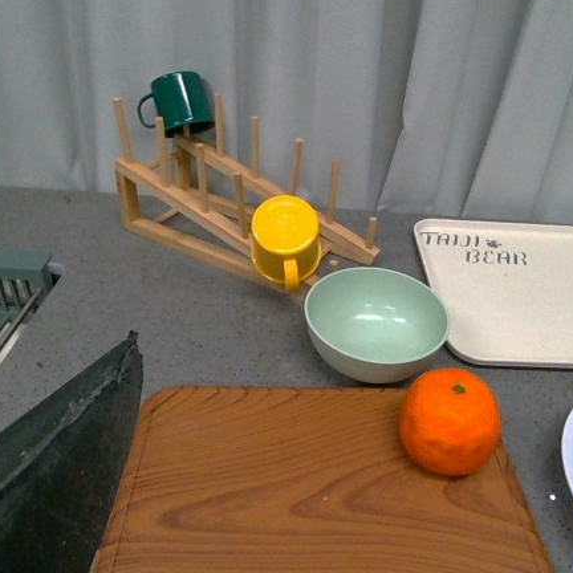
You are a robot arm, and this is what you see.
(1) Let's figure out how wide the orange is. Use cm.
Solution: 7.3 centimetres
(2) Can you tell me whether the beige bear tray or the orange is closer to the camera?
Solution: The orange
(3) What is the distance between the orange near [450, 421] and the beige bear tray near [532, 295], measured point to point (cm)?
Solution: 32.0 centimetres
